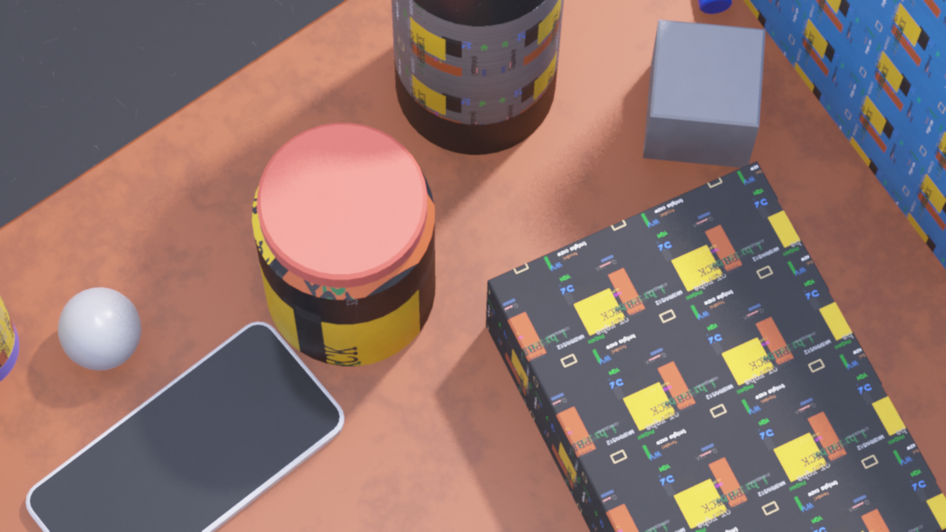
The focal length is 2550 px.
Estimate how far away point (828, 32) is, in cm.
132.9
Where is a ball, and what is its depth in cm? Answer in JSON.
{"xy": [99, 329], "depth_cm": 129.7}
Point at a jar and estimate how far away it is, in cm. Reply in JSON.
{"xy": [346, 244], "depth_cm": 122.5}
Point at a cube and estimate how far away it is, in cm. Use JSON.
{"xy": [704, 93], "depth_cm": 133.1}
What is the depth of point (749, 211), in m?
1.294
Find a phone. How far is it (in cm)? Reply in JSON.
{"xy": [196, 445], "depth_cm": 131.0}
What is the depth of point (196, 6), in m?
2.101
